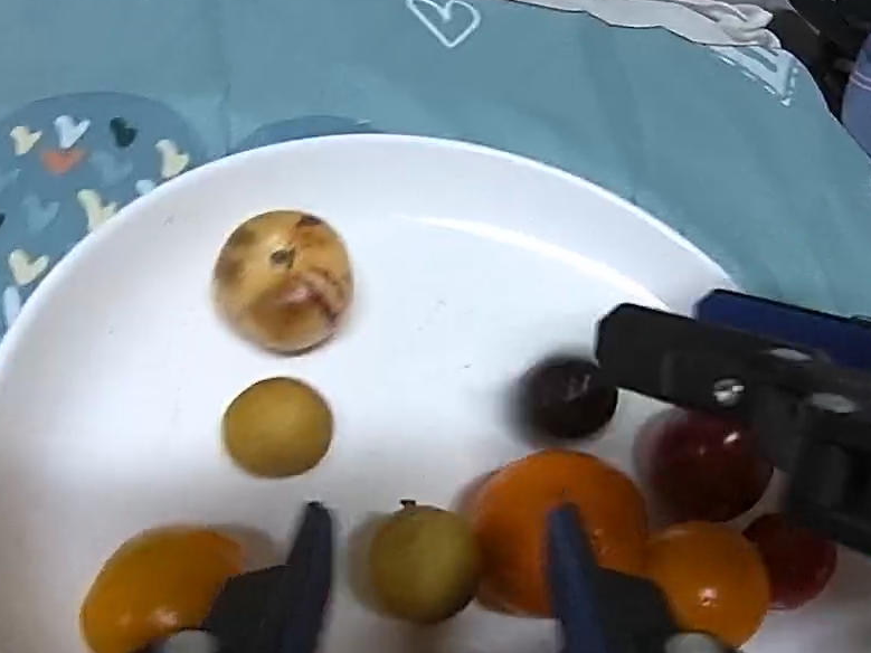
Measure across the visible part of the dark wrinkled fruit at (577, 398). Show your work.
Physical span ≈ 2.8 cm
Edge pixels: (521, 398), (617, 398)
Span in the image = 617 − 521 = 96 px
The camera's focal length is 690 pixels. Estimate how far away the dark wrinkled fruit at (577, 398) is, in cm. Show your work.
Distance = focal length × physical span / span in the image = 690 × 2.8 / 96 = 20.1 cm
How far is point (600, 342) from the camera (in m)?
0.147
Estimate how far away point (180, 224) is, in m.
0.189
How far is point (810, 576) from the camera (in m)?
0.166
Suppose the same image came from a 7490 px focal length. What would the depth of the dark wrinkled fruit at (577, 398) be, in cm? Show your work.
Distance = focal length × physical span / span in the image = 7490 × 2.8 / 96 = 218.5 cm
